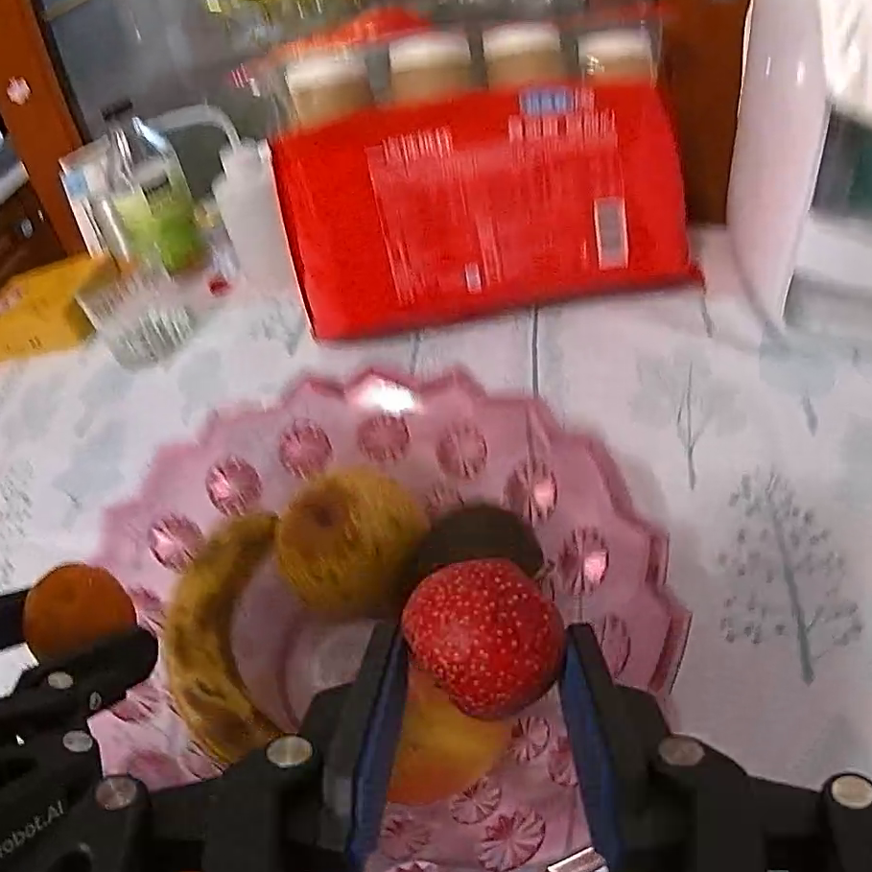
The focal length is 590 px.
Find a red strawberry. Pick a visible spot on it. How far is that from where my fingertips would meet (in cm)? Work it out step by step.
Where the fingertips would meet: at (487, 647), depth ≈ 12.9 cm
Red strawberry: at (482, 629), depth ≈ 10.5 cm
Ahead = object depth - fingertip depth = 10.5 - 12.9 = -2.4 cm
Right of the fingertips ≈ -0.1 cm
Down from the fingertips ≈ -1.0 cm
Distance = √(ahead² + right² + down²) = √((-2.4)² + (-0.1)² + (-1.0)²) = 2.6 cm
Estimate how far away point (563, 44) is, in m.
0.317
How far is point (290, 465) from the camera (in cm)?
30.4
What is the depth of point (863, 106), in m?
0.199
